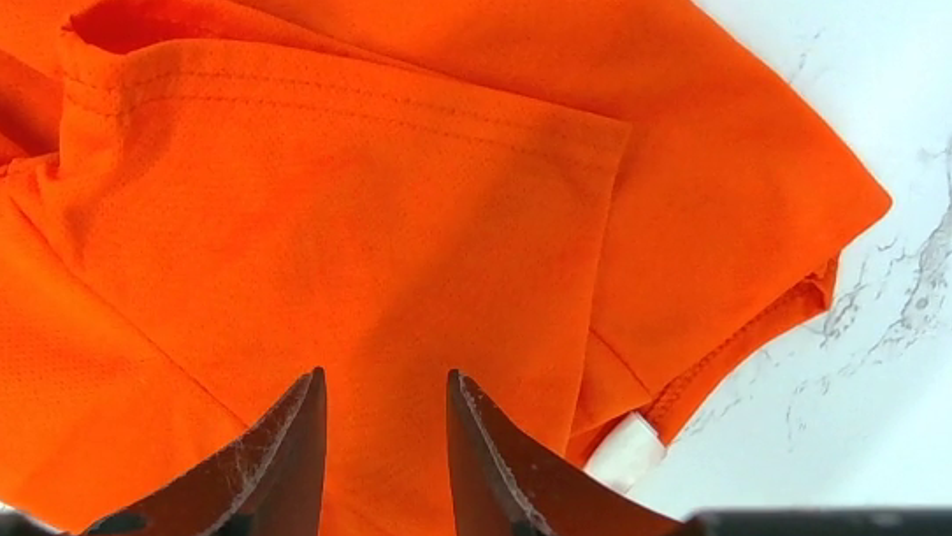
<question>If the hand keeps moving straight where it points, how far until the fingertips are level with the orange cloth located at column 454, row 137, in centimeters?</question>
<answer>around 7.6 cm</answer>
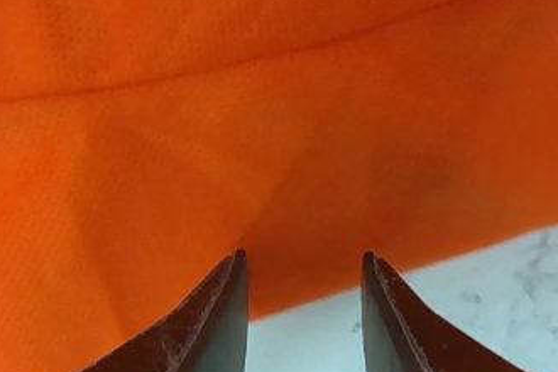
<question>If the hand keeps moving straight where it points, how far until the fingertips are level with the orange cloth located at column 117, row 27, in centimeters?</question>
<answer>around 3.9 cm</answer>
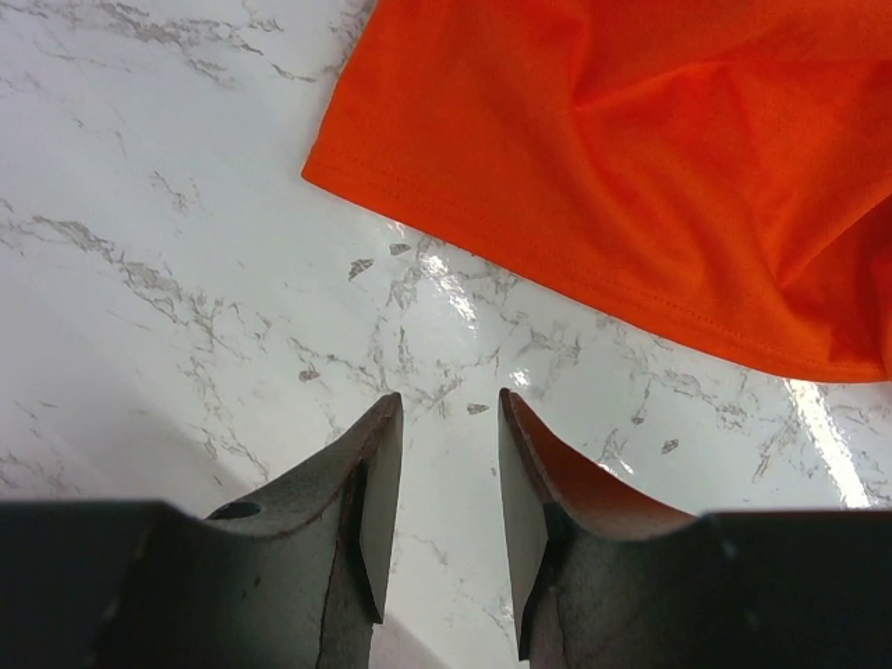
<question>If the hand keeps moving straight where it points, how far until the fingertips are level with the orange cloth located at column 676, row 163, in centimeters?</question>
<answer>around 11.0 cm</answer>
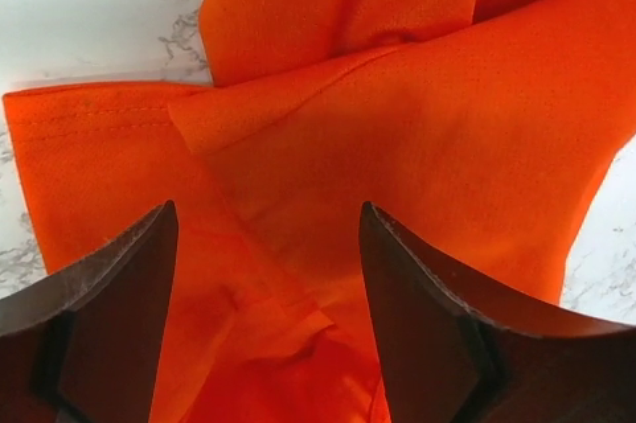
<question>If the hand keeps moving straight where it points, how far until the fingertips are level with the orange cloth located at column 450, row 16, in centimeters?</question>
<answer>around 4.1 cm</answer>
